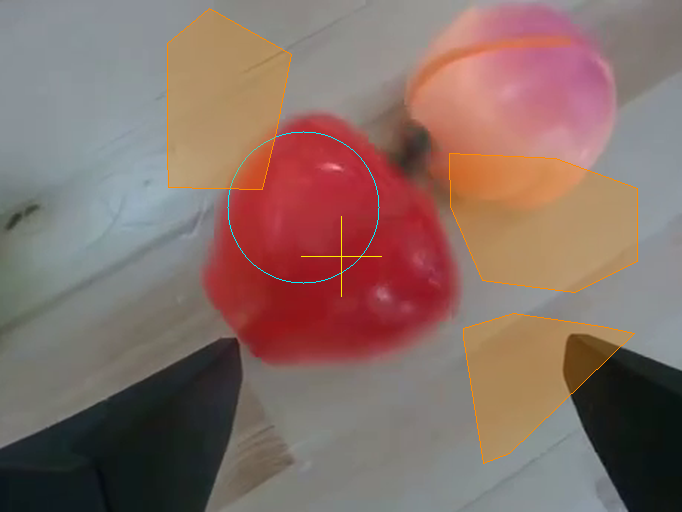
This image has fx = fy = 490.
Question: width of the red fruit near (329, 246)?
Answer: Measured across, the red fruit near (329, 246) comes to 6.0 cm.

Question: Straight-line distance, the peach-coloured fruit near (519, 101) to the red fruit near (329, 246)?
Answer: A string stretched from the peach-coloured fruit near (519, 101) to the red fruit near (329, 246) would measure 5.7 cm.

